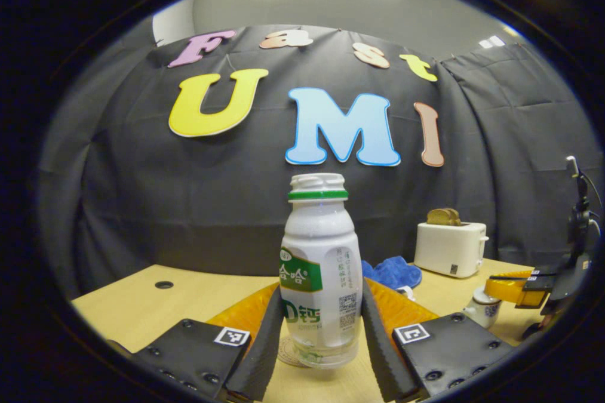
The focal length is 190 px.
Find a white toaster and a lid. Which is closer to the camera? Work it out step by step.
White toaster: pixel (448, 244), depth ~ 46.0 cm
Lid: pixel (315, 186), depth ~ 11.4 cm
Depths: 11.4 < 46.0
Answer: lid
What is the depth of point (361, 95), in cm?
60.3
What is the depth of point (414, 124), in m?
0.660
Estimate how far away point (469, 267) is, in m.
0.391
